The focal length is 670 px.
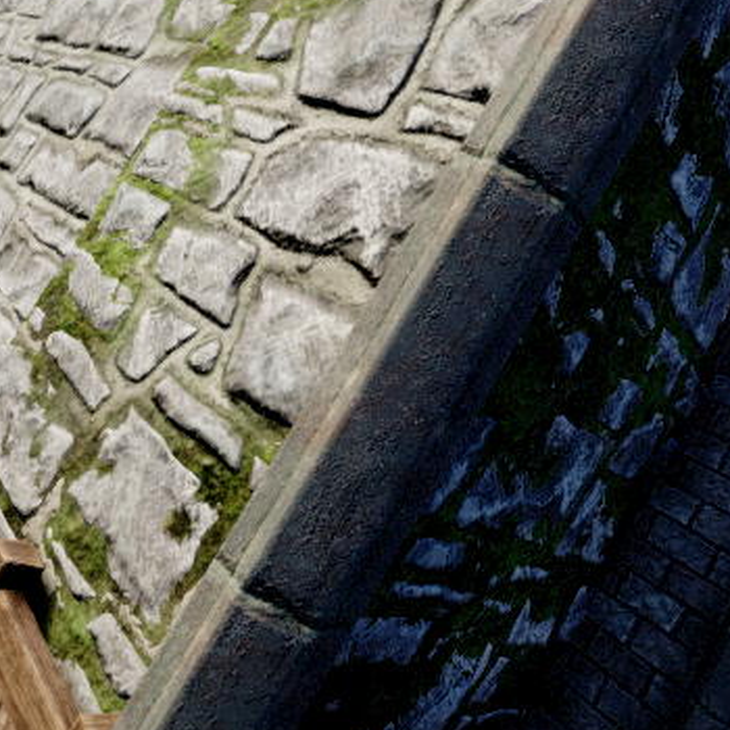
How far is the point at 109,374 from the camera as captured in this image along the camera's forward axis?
3.04m

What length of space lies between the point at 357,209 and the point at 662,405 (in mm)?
2099

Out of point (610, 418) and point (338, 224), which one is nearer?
point (338, 224)

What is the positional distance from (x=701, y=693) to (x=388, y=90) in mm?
3184

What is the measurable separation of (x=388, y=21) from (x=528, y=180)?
137 centimetres

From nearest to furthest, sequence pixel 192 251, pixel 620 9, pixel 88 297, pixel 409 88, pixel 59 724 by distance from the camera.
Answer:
1. pixel 620 9
2. pixel 59 724
3. pixel 409 88
4. pixel 192 251
5. pixel 88 297

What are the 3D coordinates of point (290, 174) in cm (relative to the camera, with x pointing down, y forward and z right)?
(-80, 278, -30)

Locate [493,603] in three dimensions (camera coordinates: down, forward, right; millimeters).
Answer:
(1065, 3044, 587)

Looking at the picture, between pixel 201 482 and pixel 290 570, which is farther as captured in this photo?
pixel 201 482

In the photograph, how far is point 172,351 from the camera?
2827 mm

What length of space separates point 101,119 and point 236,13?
1.20 metres

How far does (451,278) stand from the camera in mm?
1820

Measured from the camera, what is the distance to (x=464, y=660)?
3.06 m

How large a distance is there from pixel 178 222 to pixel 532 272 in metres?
1.92

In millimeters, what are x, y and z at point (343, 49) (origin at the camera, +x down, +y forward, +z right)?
(-1402, 2879, -91)

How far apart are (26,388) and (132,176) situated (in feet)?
3.98

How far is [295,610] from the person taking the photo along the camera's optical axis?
1.84 meters

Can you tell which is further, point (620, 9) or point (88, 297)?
point (88, 297)

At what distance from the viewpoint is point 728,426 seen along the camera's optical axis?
3.75 meters

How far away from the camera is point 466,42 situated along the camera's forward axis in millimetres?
2411

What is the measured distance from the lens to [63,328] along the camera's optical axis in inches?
136

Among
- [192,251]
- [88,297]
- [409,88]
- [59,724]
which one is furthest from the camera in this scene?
[88,297]

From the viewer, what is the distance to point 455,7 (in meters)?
2.52
